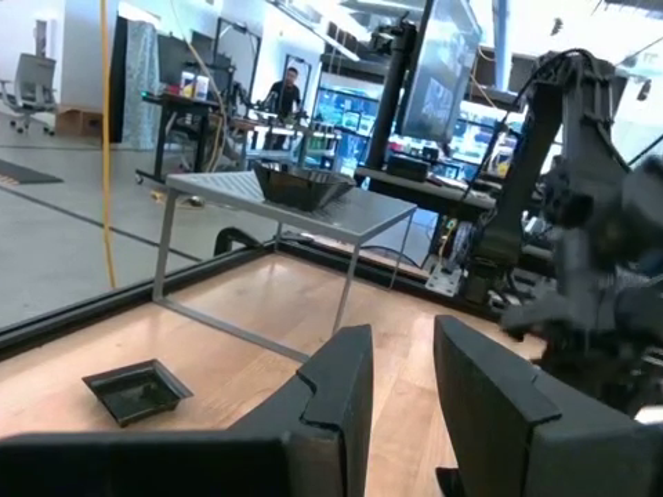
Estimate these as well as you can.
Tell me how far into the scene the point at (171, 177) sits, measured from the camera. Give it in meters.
0.503 m
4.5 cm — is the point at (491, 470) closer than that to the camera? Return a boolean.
false
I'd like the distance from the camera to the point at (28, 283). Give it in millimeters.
2224 mm
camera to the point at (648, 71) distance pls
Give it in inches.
151.6 in
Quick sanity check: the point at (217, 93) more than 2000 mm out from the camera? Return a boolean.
true
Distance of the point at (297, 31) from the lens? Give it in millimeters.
4359 mm
